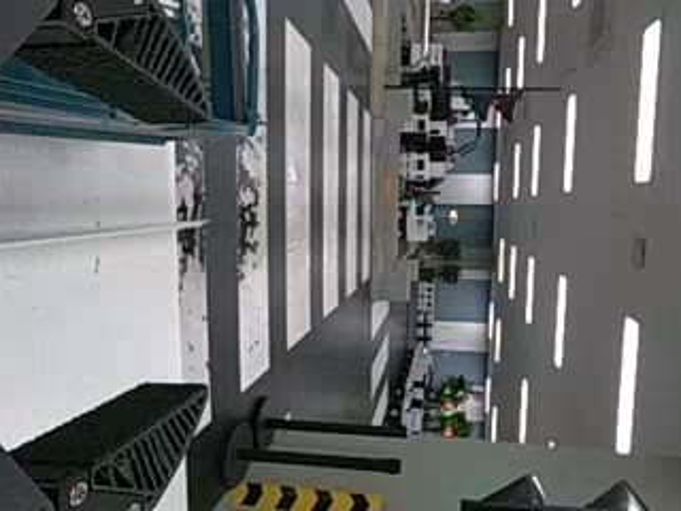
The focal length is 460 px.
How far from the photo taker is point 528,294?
27.110 feet

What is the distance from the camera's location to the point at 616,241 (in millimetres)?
4173

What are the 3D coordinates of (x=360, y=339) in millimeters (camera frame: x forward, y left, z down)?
(6038, -278, 1098)

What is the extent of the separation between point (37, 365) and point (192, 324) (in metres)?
1.716

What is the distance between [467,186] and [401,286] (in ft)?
25.323

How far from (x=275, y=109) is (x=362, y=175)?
2943 mm

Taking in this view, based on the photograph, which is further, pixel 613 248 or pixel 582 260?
pixel 582 260

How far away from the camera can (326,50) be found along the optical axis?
4020mm

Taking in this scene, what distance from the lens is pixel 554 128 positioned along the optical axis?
6765mm

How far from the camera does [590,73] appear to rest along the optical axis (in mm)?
5135

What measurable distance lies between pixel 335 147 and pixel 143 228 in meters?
4.015

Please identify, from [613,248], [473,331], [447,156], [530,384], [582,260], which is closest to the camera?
[613,248]

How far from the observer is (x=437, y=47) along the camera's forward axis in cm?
864.7

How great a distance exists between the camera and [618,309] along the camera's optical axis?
160.50 inches

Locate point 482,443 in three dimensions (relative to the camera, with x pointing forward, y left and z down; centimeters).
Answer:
(288.5, -91.0, 121.0)

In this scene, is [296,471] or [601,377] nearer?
[296,471]

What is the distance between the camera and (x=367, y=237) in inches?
246.45

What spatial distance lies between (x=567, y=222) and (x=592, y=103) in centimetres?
163.8

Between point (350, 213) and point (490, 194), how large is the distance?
9.407 meters

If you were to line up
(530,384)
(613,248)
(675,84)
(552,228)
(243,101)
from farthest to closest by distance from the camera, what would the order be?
(530,384), (552,228), (613,248), (675,84), (243,101)

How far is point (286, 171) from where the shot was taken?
3154mm

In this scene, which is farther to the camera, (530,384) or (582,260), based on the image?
(530,384)

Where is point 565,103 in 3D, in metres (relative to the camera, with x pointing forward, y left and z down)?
(6.239, -3.179, -2.159)
